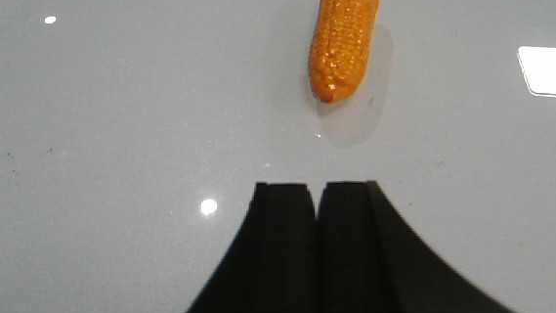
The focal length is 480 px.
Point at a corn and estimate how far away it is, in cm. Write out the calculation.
Pixel: (348, 4)
Opposite edges: (315, 28), (369, 38)
Size in pixels = sqrt((369 - 315)^2 + (38 - 28)^2) = 55 px
Actual size ≈ 3.6 cm
Distance from the camera = focal length * actual size / size in pixels = 480 * 3.6 / 55 = 31.4 cm
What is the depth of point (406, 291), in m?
0.075
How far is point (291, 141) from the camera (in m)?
0.294
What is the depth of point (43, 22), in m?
0.383
